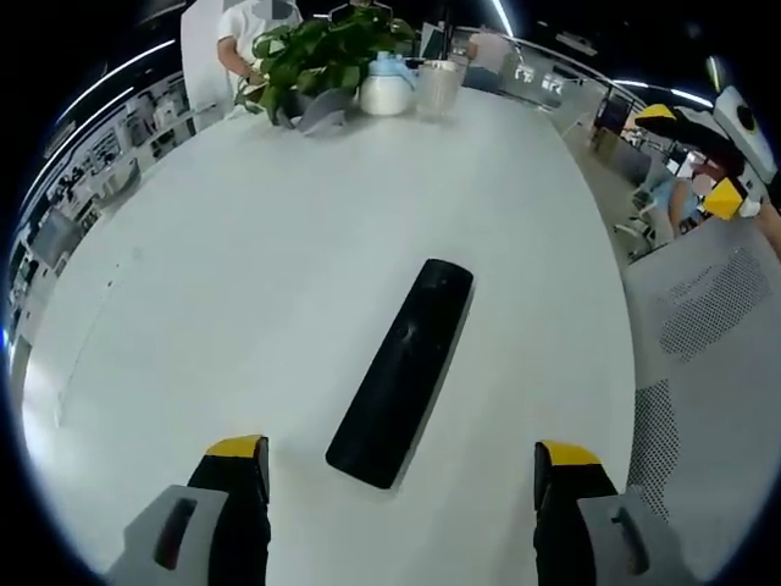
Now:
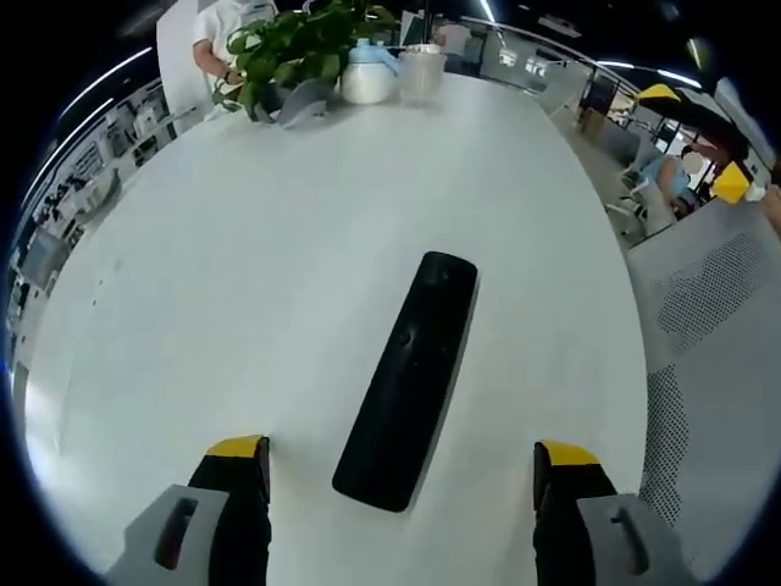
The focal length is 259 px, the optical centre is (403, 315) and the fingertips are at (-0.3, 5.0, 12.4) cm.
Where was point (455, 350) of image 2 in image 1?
[448, 347]
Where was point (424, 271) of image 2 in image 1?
[424, 276]
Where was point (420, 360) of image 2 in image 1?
[415, 351]
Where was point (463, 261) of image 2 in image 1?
[460, 269]
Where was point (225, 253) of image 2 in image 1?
[241, 249]
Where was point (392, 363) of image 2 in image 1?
[390, 352]
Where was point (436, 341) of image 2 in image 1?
[431, 339]
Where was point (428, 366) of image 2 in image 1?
[422, 358]
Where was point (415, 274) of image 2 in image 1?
[416, 277]
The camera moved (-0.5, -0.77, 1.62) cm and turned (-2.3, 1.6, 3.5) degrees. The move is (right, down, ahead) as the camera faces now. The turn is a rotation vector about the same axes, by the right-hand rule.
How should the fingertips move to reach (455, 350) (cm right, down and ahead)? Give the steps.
Same point in image 1: (448, 347)
Lens distortion: small
With the camera's turn undone = (448, 347) rotated by (2.3, -1.6, -3.5) degrees = (442, 334)
Parallax in y = 334 - 350 = -16 px
Pixels from centre = 334 - 315 = 19 px
Depth = (focal length * move down - pixels from centre * move ahead) / parallax = (259 * (-0.77) - 19 * 1.62) / (-16) = (-199.43 - 30.78) / (-16) = -230.21 / (-16) = 14.4 cm
Right of the camera = (x - centre x) * depth / focal length = (455 - 403) * 14.4 / 259 = 2.9 cm
Down from the camera = (y - centre y) * depth / focal length = (350 - 315) * 14.4 / 259 = 1.9 cm
From the fingertips = (right, down, depth) - fingertips = (2.9, 1.9, 14.4) - (-0.3, 5.0, 12.4) = (3.2, -3.1, 2.0) cm
Would the fingertips close on that exact spot? no
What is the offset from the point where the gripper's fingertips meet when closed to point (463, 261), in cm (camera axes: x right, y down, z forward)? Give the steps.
Same point in image 1: (460, 269)
Lens distortion: small
With the camera's turn undone = (460, 269) rotated by (2.3, -1.6, -3.5) degrees = (450, 255)
Parallax in x = 450 - 463 = -13 px
Pixels from centre = 450 - 403 = 47 px
Depth = (focal length * move right - pixels from centre * move ahead) / parallax = (259 * (-0.5) - 47 * 1.62) / (-13) = (-129.5 - 76.14) / (-13) = -205.64 / (-13) = 15.8 cm
Right of the camera = (x - centre x) * depth / focal length = (463 - 403) * 15.8 / 259 = 3.7 cm
Down from the camera = (y - centre y) * depth / focal length = (261 - 315) * 15.8 / 259 = -3.3 cm
From the fingertips = (right, down, depth) - fingertips = (3.7, -3.3, 15.8) - (-0.3, 5.0, 12.4) = (4.0, -8.3, 3.4) cm
Would the fingertips close on that exact spot? no
